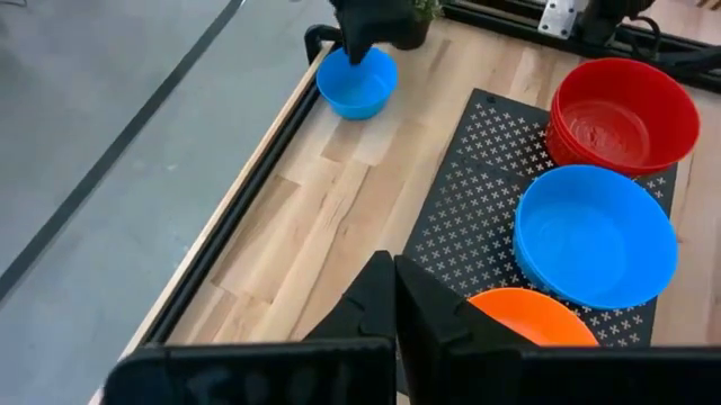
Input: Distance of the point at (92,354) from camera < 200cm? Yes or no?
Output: yes
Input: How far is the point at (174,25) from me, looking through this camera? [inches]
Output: 73.0in
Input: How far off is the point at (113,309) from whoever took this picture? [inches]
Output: 50.8in
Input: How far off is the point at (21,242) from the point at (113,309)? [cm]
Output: 51.4cm
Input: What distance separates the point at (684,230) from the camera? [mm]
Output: 470mm
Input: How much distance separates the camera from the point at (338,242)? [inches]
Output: 19.2in
